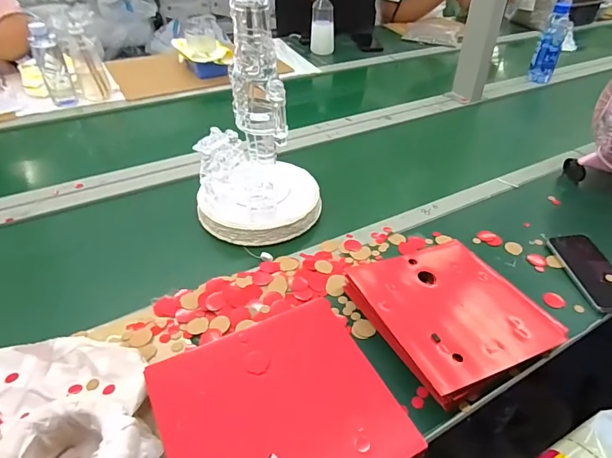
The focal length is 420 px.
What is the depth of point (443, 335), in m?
0.568
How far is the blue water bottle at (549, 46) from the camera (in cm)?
125.7
